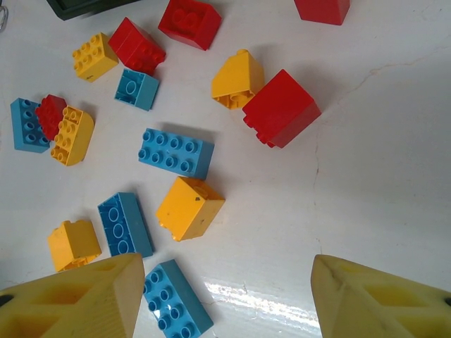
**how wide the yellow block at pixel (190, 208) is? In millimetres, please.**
42 mm

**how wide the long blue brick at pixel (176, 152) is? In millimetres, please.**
31 mm

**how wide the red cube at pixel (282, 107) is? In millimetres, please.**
43 mm

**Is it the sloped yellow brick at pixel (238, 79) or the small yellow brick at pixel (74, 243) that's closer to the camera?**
The sloped yellow brick

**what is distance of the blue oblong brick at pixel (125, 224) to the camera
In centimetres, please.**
25.3 cm

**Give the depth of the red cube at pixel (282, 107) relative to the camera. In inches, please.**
7.1 in

